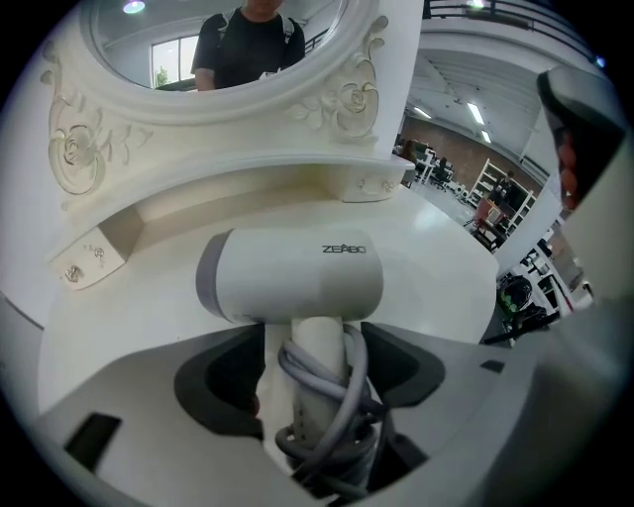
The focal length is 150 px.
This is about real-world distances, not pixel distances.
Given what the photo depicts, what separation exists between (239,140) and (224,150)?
3.0cm

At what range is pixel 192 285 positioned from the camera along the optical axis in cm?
14.0

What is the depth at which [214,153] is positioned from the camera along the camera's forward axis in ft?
0.630

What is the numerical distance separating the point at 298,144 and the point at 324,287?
291 mm

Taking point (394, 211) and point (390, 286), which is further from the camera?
point (394, 211)

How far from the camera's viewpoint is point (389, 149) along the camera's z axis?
0.395 meters

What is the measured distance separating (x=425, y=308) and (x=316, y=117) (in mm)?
357

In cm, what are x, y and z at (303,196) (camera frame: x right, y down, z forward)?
(-2.7, -11.2, 28.8)

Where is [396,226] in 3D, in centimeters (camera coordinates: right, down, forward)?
(14.8, -4.9, 25.7)

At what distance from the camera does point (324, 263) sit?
9.6 centimetres

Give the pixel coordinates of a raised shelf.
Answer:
[249,193]

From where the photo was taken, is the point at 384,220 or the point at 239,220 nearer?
the point at 239,220

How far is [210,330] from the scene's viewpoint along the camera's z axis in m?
0.114

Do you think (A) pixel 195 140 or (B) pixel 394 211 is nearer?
(A) pixel 195 140

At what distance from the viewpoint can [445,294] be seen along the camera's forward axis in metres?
0.165

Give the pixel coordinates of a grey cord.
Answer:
(331, 395)

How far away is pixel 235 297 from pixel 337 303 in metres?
0.057

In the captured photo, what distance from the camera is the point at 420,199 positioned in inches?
14.53

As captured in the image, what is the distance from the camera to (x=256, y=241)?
83 mm
